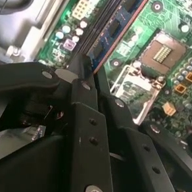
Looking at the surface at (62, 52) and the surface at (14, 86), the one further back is the surface at (62, 52).
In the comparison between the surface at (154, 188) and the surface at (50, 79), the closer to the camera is the surface at (154, 188).
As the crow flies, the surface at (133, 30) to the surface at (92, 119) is 8 inches.
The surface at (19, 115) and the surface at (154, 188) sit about 2 inches from each other.
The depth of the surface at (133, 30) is 11 inches.
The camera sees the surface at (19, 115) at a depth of 4 inches.
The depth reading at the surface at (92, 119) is 4 inches.
